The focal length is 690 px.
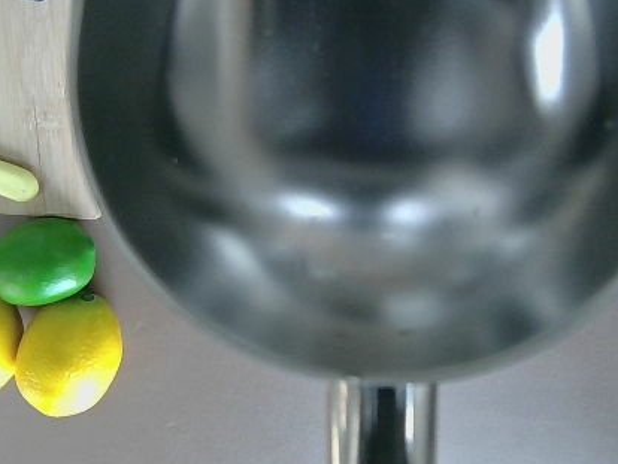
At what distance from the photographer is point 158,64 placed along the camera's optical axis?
0.182 meters

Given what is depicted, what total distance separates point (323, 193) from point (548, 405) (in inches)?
16.37

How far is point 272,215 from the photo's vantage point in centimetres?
16.2

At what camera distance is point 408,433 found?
0.462 ft

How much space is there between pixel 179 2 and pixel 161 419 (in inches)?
16.02

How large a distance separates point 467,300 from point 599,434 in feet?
1.402

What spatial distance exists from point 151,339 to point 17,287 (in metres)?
0.109

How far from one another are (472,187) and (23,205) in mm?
342

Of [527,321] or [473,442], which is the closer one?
[527,321]

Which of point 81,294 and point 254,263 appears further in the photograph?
point 81,294

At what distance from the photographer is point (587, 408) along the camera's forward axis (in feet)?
1.683

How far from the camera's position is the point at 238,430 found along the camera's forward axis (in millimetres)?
529

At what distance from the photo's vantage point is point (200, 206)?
16.9 centimetres

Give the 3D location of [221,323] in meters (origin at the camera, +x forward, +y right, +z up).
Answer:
(0.159, -0.020, -0.021)

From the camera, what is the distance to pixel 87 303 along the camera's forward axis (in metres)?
0.439

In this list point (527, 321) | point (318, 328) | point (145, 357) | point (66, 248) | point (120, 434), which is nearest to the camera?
point (318, 328)

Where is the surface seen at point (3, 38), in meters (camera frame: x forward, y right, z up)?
(0.383, -0.171, 0.109)

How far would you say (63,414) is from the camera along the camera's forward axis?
450mm

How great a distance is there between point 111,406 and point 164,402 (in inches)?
1.61

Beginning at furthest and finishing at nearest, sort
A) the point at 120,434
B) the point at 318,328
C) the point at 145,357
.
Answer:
the point at 120,434 → the point at 145,357 → the point at 318,328

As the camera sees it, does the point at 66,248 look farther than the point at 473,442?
No

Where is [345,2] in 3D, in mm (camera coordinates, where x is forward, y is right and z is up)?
(165, 9, 55)

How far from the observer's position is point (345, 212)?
6.26 inches
